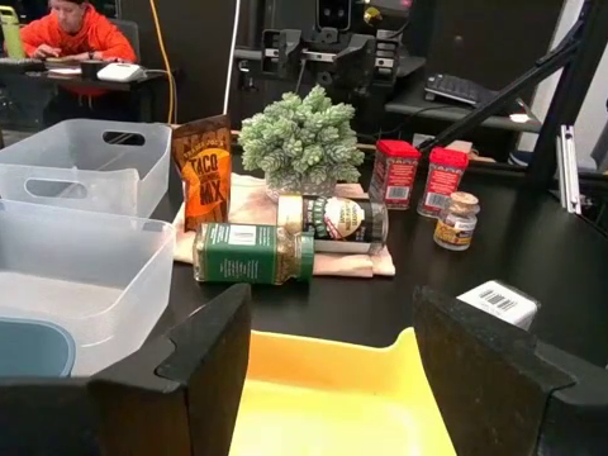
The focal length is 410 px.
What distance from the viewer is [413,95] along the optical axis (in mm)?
1118

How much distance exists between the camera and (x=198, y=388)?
0.207ft

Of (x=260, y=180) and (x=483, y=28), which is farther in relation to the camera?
(x=483, y=28)

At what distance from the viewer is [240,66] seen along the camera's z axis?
111.3 centimetres

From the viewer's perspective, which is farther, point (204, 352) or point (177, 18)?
point (177, 18)

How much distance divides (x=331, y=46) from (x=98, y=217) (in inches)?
14.30

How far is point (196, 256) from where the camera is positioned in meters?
0.36

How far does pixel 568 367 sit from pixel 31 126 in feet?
12.20

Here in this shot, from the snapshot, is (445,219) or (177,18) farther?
(177,18)

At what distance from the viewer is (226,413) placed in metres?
0.08

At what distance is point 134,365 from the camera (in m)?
0.06

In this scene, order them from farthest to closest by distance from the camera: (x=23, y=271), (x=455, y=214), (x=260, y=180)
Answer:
(x=260, y=180), (x=455, y=214), (x=23, y=271)

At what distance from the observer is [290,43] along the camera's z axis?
1.689 feet

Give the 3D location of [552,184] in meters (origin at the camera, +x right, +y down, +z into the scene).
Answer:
(0.425, -0.074, 0.718)

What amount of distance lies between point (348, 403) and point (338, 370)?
0.071 feet

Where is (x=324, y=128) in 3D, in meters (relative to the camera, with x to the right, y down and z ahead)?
(0.023, -0.114, 0.474)

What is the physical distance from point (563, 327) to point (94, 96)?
96.74 inches

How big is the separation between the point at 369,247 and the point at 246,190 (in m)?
0.22

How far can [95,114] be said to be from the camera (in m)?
2.26

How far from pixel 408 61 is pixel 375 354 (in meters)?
1.24

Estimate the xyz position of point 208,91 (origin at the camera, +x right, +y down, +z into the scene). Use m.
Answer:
(-0.609, -0.862, 2.579)

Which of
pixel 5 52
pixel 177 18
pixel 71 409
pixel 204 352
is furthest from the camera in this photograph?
pixel 177 18

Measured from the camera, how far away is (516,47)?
2.74 m
